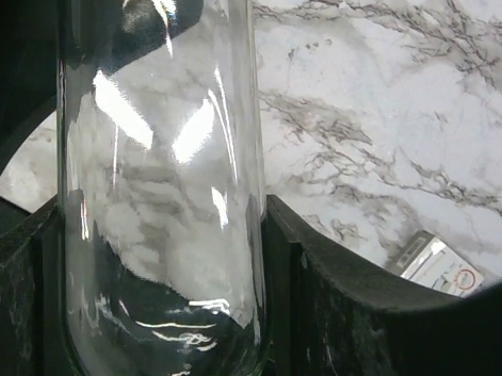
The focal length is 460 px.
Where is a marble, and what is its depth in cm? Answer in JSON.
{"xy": [446, 9], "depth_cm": 42.3}
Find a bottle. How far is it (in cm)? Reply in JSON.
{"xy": [160, 158], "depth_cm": 12.2}
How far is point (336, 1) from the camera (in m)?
0.430
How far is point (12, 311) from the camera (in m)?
0.083
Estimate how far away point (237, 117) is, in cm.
12.9
